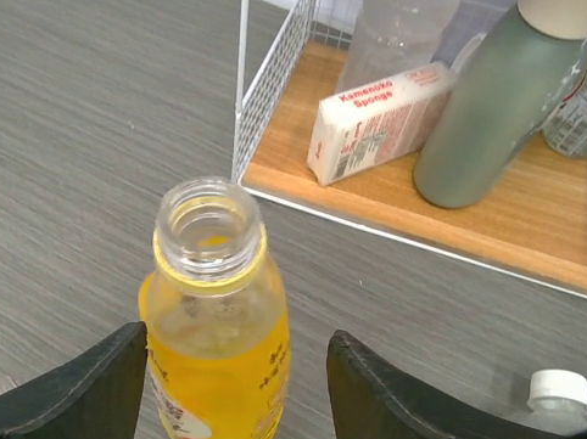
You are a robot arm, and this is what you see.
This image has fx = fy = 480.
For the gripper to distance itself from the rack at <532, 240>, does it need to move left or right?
Left.
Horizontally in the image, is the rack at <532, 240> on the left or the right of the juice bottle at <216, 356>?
Right.
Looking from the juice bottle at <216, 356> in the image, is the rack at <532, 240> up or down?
Up.
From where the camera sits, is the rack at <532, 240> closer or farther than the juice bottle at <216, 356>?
Farther.
